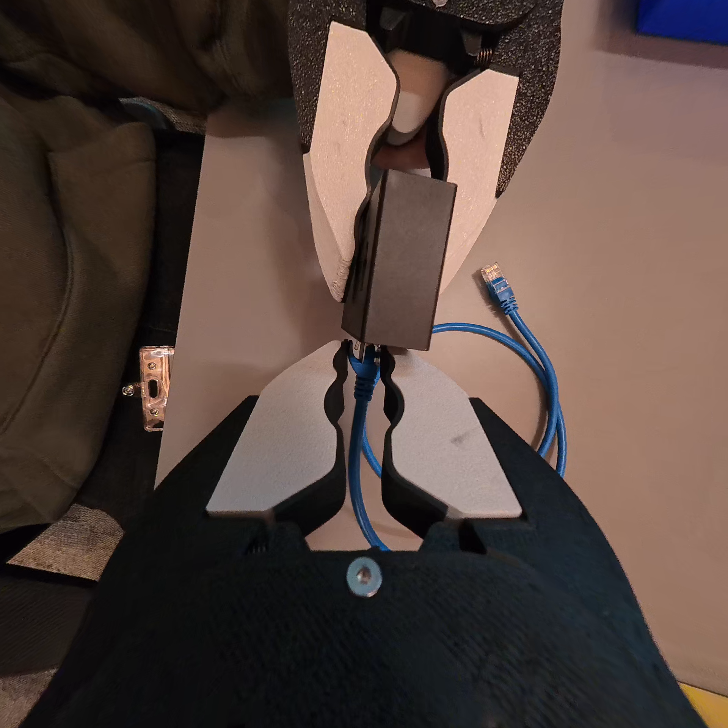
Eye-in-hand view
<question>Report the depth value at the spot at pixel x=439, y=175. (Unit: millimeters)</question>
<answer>122mm</answer>
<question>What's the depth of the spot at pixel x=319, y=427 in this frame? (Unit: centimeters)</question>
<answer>8.4cm</answer>
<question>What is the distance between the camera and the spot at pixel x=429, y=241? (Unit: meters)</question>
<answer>0.096m</answer>
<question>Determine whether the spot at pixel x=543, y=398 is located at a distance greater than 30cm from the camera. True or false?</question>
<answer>false</answer>
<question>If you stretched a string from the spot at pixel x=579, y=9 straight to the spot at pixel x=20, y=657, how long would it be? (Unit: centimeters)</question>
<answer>68.2cm</answer>
